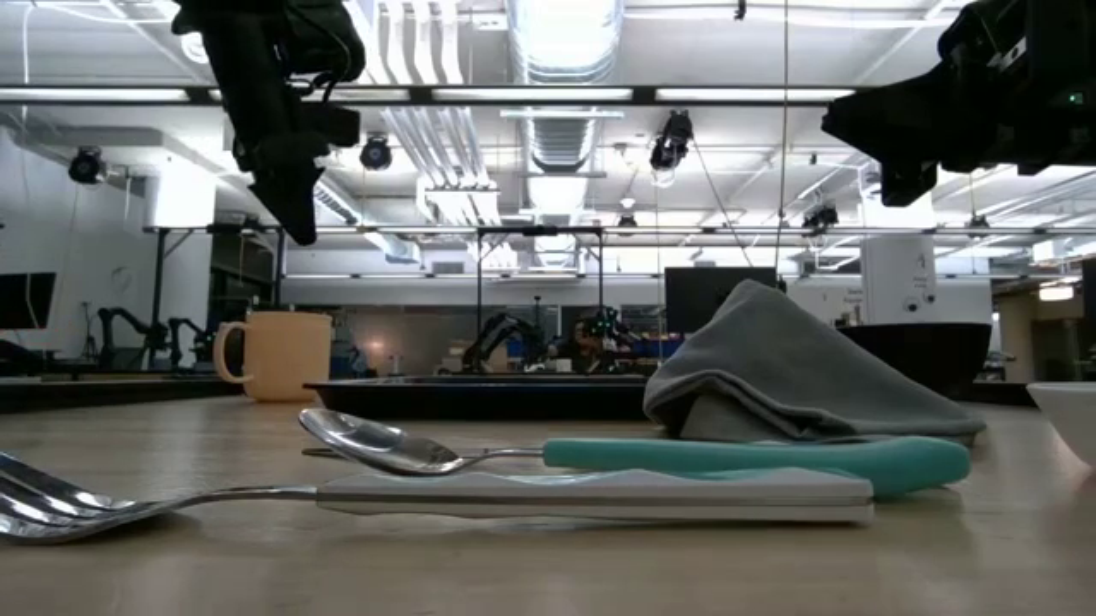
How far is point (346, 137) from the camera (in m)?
0.542
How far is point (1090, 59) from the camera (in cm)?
37.4
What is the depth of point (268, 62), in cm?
49.9
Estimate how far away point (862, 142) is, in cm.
39.6
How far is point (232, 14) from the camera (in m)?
0.477
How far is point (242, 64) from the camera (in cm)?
48.5
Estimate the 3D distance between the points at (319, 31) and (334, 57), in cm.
2.6
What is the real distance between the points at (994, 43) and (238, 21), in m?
0.572
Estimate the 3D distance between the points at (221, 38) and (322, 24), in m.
0.087
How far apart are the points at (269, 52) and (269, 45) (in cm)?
0.7
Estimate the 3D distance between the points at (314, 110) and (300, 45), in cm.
5.7
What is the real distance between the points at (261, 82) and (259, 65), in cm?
1.4
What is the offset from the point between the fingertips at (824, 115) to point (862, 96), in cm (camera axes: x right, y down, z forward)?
1.6, -0.6, -1.8
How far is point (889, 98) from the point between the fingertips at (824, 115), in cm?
4.0
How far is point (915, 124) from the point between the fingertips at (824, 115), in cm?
5.7
